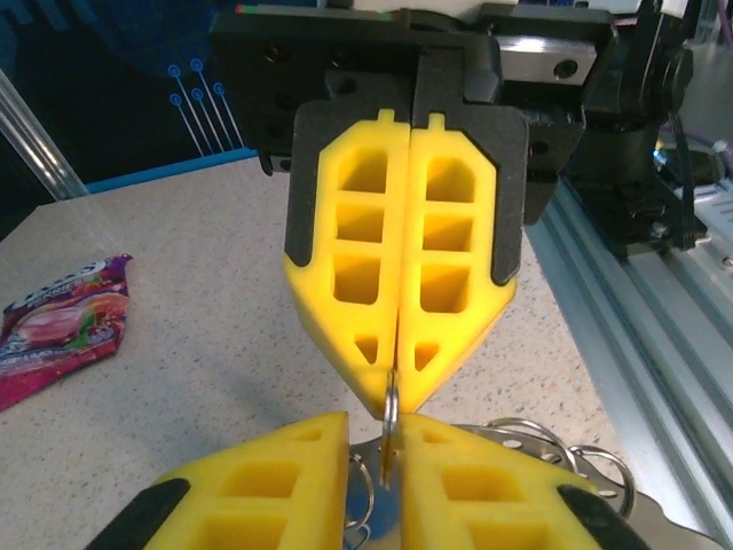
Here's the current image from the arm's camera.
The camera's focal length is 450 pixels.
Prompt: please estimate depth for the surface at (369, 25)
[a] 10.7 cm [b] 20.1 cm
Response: a

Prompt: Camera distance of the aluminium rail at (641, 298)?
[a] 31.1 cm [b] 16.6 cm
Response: a

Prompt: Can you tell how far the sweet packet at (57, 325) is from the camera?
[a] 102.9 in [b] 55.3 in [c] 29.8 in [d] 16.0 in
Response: d

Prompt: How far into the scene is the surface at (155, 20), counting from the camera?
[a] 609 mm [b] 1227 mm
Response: a

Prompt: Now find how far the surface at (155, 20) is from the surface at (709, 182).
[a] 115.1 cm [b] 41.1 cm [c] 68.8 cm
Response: c

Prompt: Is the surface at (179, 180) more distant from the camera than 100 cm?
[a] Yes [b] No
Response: b

